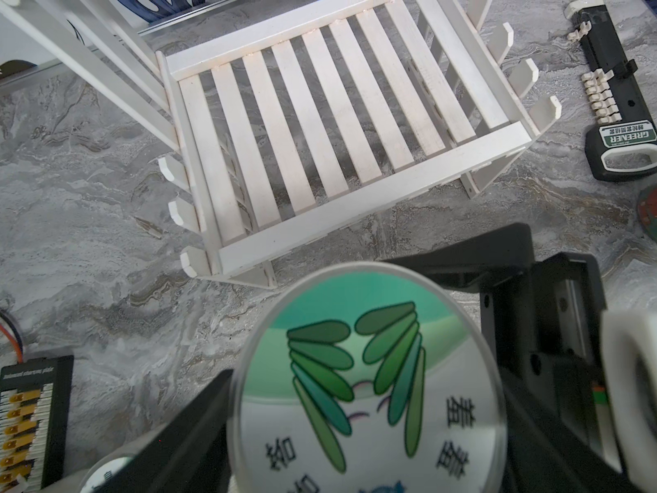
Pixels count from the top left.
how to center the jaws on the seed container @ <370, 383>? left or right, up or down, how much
right by 1 mm; up by 15 mm
